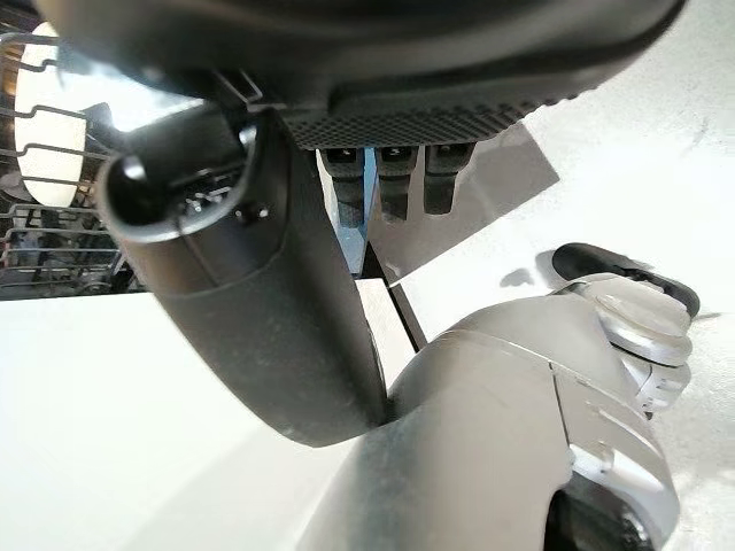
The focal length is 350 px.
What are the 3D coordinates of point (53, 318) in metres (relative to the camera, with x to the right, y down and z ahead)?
(-0.324, 0.032, 0.357)

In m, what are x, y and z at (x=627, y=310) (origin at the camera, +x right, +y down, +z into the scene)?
(0.189, 0.017, 0.251)

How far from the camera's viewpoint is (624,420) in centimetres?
12.1

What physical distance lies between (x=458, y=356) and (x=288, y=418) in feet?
0.219

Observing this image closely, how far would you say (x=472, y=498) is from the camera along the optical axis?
3.26 inches

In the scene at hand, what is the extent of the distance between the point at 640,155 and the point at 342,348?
69.5cm

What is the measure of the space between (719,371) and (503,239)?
0.386m

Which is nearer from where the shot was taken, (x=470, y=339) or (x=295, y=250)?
(x=295, y=250)

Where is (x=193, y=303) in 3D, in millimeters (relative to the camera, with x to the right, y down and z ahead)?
(-27, 3, 54)

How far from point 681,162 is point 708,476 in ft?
1.609

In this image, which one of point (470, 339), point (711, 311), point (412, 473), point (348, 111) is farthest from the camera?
point (711, 311)

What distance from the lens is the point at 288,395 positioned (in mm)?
74

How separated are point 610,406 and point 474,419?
0.064 meters

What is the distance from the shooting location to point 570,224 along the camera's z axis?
2.005 ft

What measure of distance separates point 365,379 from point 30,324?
1.369ft

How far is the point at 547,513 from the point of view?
9.0 centimetres

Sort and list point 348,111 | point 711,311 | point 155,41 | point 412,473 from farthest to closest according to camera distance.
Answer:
point 711,311 > point 412,473 > point 348,111 > point 155,41

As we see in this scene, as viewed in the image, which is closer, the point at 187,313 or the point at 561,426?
the point at 187,313

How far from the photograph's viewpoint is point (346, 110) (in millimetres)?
63

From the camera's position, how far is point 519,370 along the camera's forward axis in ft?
0.407

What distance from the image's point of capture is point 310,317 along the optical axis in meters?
0.063

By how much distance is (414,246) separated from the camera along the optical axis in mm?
835

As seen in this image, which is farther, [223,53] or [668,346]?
[668,346]
